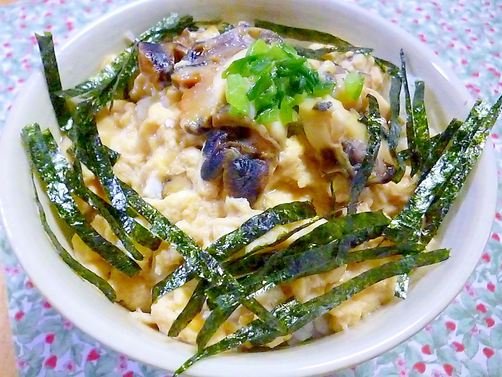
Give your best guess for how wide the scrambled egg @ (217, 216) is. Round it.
11 cm
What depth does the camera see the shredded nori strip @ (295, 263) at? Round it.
23 cm
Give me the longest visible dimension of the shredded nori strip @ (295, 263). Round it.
7 cm
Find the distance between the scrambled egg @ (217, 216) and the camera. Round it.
24 cm
